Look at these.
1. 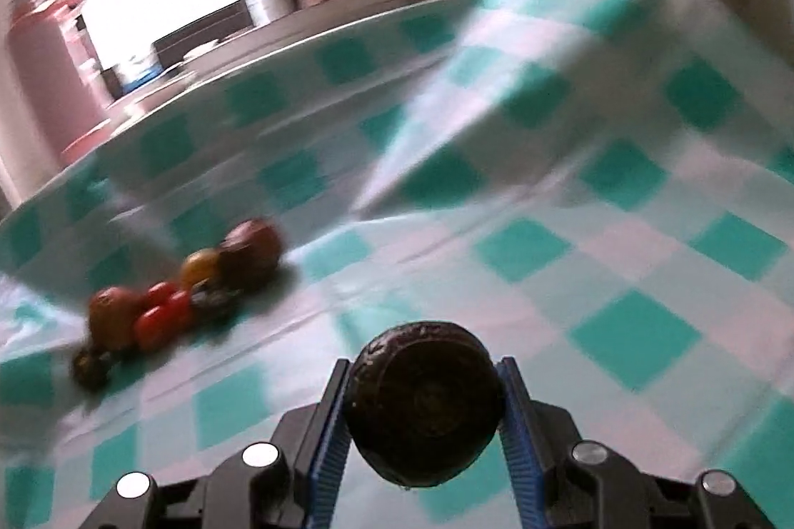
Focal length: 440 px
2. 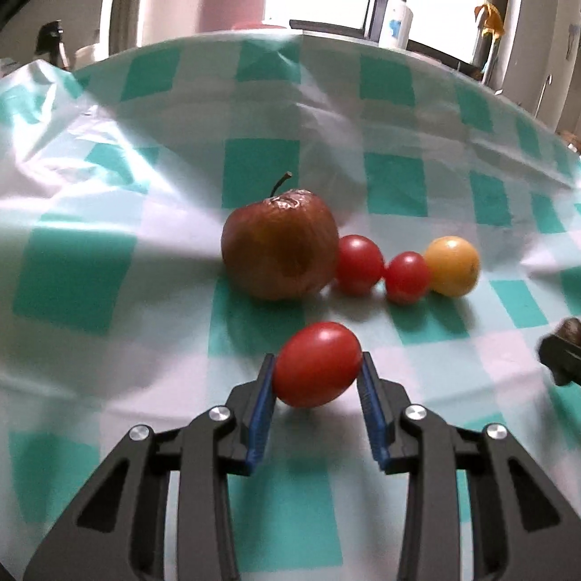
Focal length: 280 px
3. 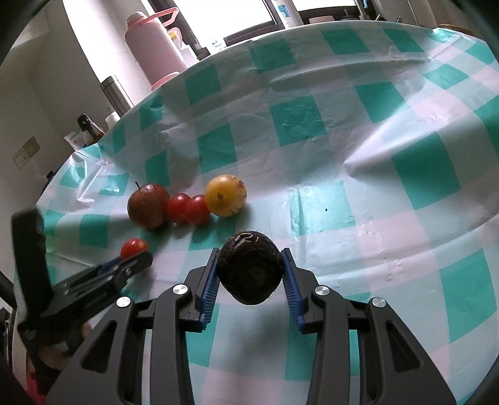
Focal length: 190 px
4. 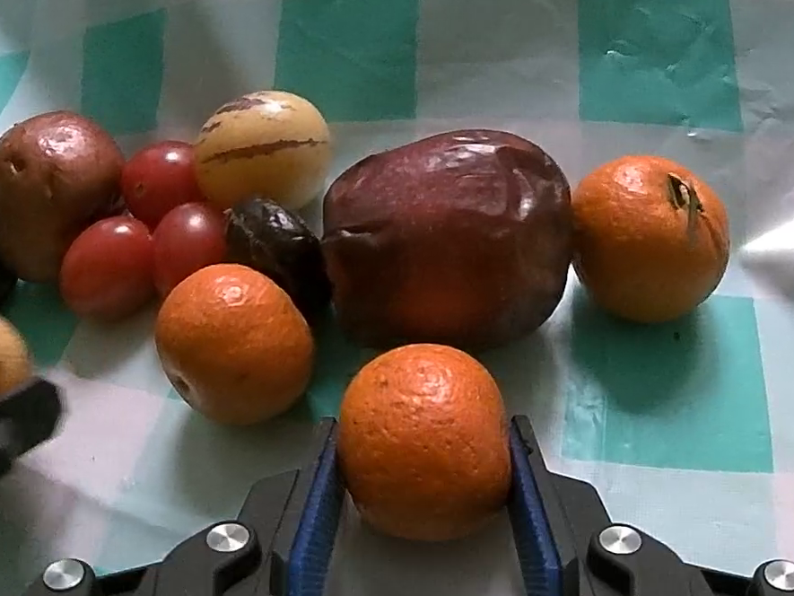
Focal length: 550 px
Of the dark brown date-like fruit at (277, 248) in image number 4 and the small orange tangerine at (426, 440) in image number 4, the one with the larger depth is the dark brown date-like fruit.
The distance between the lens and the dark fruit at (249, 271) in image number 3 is 100 mm.
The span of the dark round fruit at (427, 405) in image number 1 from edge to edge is 39 mm.
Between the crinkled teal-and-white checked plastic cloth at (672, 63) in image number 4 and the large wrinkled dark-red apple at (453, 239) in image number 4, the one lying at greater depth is the crinkled teal-and-white checked plastic cloth.
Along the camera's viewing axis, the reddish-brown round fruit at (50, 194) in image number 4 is 155 mm out.
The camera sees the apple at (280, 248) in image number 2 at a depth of 135 mm.
